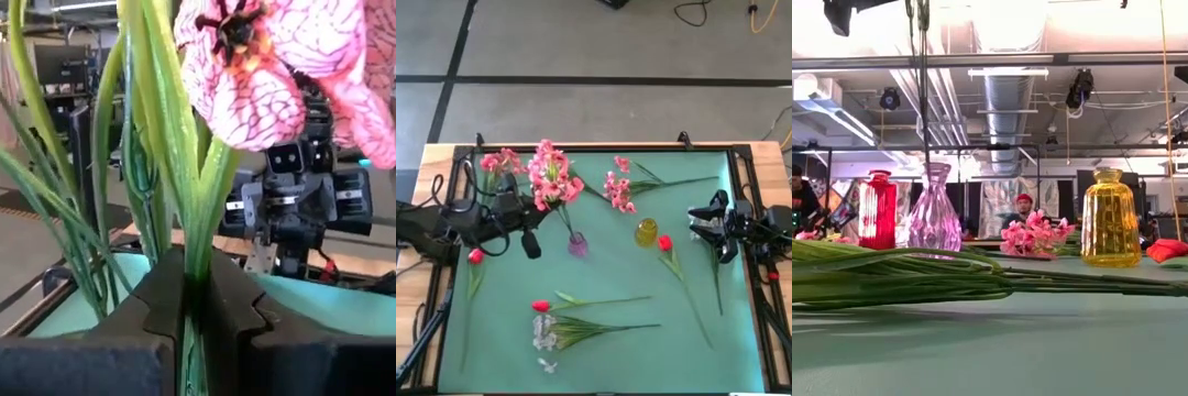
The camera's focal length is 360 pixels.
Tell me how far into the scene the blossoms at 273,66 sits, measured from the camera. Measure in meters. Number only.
0.079
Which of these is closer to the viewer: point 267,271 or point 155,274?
point 155,274
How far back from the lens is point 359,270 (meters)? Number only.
0.718
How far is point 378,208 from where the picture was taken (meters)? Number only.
0.917
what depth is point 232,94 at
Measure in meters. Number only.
0.081
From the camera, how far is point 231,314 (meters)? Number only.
0.067
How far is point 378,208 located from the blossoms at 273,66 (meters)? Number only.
0.937
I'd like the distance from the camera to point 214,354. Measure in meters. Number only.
0.079
